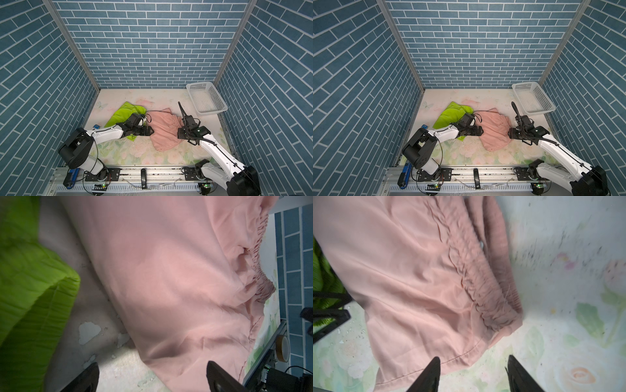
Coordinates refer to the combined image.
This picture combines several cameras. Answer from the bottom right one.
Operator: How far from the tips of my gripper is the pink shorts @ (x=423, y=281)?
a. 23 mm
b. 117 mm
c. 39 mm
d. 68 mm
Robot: b
